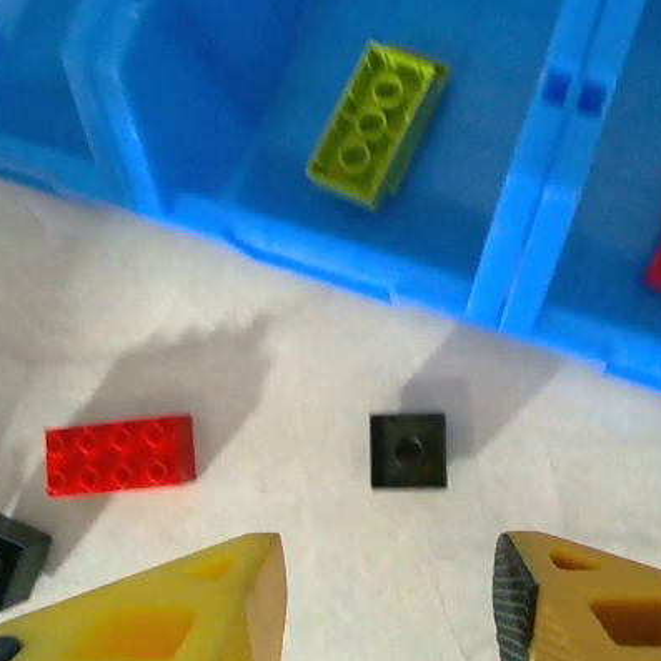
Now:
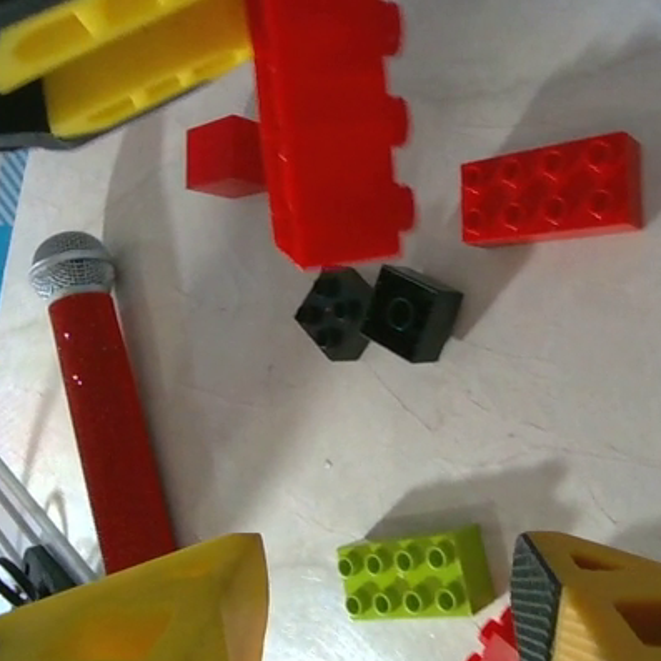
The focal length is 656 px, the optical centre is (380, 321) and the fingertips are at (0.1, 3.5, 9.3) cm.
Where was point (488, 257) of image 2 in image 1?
[73, 503]
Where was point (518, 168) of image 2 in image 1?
[92, 439]
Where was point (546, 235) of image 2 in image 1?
[118, 491]
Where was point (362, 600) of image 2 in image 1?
out of view
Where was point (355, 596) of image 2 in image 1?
out of view
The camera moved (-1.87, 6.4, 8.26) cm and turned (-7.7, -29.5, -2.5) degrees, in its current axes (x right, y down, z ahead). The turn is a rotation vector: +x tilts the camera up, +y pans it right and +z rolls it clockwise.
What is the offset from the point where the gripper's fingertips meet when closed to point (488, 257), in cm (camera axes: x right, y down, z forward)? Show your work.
In image 1: (73, 503)
Lens distortion: small
Without the rotation = (73, 503) rotated by (7.7, 29.5, 2.5) degrees = (429, 392)
Parallax in y = 392 - 257 = 135 px
Pixels from centre = 392 - 321 = 71 px
Depth = (focal length * move down - pixels from centre * move ahead) / parallax = (656 * 6.4 - 71 * 8.26) / 135 = (4198.4 - 586.46) / 135 = 3611.94 / 135 = 26.8 cm
Right of the camera = (x - centre x) * depth / focal length = (488 - 380) * 26.8 / 656 = 4.4 cm
Down from the camera = (y - centre y) * depth / focal length = (257 - 321) * 26.8 / 656 = -2.6 cm
From the fingertips = (right, down, depth) - fingertips = (4.4, -2.6, 26.8) - (0.1, 3.5, 9.3) = (4.3, -6.1, 17.5) cm
Would the fingertips close on that exact spot? no
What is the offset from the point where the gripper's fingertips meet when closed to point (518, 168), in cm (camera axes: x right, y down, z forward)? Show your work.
In image 1: (92, 439)
Lens distortion: small
Without the rotation = (92, 439) rotated by (7.7, 29.5, 2.5) degrees = (446, 338)
Parallax in y = 338 - 168 = 170 px
Pixels from centre = 338 - 321 = 17 px
Depth = (focal length * move down - pixels from centre * move ahead) / parallax = (656 * 6.4 - 17 * 8.26) / 170 = (4198.4 - 140.42) / 170 = 4057.98 / 170 = 23.9 cm
Right of the camera = (x - centre x) * depth / focal length = (518 - 380) * 23.9 / 656 = 5.0 cm
Down from the camera = (y - centre y) * depth / focal length = (168 - 321) * 23.9 / 656 = -5.6 cm
From the fingertips = (right, down, depth) - fingertips = (5.0, -5.6, 23.9) - (0.1, 3.5, 9.3) = (4.9, -9.1, 14.6) cm
Would the fingertips close on that exact spot? no
